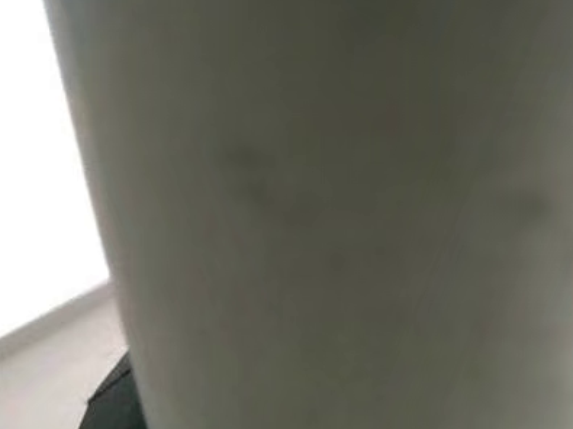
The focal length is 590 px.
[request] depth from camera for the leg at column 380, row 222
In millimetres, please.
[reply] Close to 43 millimetres.
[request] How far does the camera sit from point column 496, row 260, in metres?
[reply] It's 0.044 metres away.
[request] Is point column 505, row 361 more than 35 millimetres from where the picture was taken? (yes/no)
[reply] yes
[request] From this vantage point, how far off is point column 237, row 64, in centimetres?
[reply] About 3.9 centimetres from the camera.
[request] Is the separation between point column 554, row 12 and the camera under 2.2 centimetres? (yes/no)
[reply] no
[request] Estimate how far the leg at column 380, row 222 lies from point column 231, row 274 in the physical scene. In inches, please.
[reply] I get 0.5 inches.
